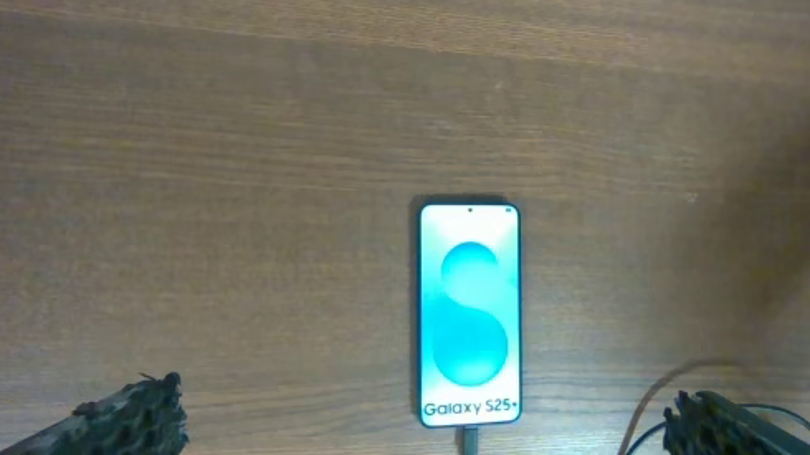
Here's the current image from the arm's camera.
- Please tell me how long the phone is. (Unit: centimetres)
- 15.8 centimetres.
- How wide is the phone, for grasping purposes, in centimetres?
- 7.4 centimetres.
